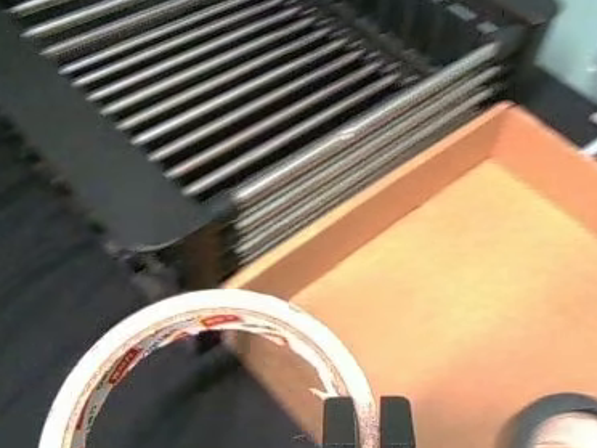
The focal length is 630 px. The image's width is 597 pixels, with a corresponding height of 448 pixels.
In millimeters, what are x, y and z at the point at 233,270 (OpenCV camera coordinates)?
(-27, 19, 265)

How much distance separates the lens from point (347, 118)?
0.39 m

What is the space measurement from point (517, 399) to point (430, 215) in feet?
0.36

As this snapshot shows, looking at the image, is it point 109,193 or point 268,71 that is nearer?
point 109,193

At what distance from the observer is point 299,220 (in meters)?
0.28

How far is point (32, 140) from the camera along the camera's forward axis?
9.73 inches

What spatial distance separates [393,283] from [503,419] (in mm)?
82

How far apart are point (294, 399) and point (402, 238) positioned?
0.11m

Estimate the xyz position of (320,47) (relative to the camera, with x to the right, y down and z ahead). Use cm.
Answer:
(1.5, -12.0, 43.1)

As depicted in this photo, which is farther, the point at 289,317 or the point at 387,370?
the point at 387,370

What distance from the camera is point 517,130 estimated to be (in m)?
0.35

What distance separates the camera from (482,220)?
0.34 meters

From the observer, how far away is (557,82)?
0.43 meters

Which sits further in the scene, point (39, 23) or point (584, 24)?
point (584, 24)

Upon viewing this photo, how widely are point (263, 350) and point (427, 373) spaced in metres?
0.08

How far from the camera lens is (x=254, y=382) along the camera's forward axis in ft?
0.91

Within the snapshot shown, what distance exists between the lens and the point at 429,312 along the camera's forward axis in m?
0.30
